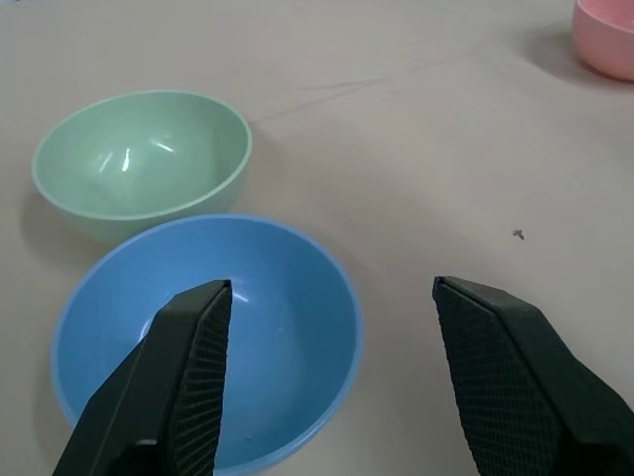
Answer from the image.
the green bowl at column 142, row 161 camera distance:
14.3 inches
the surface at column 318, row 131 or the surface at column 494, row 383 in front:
the surface at column 494, row 383
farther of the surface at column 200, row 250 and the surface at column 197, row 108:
the surface at column 197, row 108
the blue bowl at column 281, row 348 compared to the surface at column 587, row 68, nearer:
the blue bowl at column 281, row 348
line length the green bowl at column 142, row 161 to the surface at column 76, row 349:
7.5 inches
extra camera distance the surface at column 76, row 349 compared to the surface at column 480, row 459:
5.0 inches
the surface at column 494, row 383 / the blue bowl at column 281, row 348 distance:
7.4 inches
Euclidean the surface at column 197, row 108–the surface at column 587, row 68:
15.6 inches
